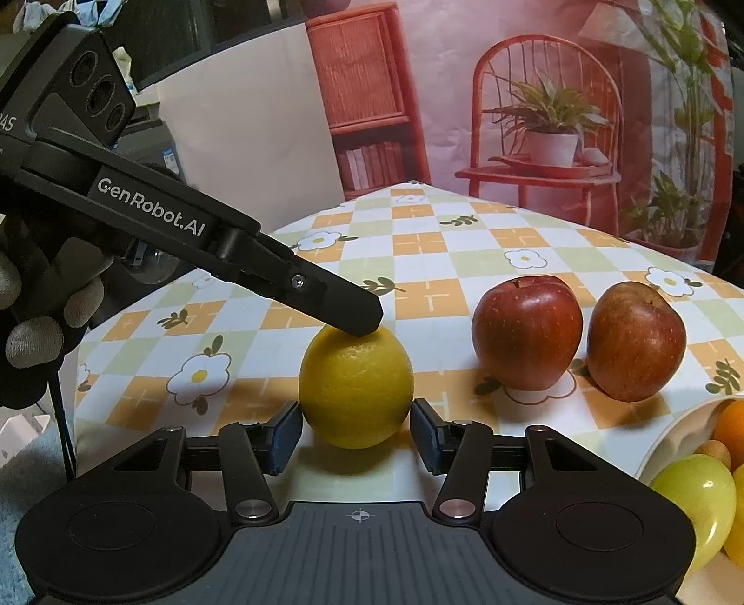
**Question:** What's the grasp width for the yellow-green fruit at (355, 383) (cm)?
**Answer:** A gripper closing on the yellow-green fruit at (355, 383) needs an opening of about 4.4 cm.

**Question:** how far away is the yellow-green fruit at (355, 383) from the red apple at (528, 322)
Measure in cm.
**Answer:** The red apple at (528, 322) and the yellow-green fruit at (355, 383) are 8.6 cm apart.

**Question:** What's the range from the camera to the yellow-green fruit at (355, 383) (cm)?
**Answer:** The distance from the camera to the yellow-green fruit at (355, 383) is 12.2 cm.

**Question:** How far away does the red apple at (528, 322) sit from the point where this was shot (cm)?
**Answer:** The camera is separated from the red apple at (528, 322) by 14.7 cm.

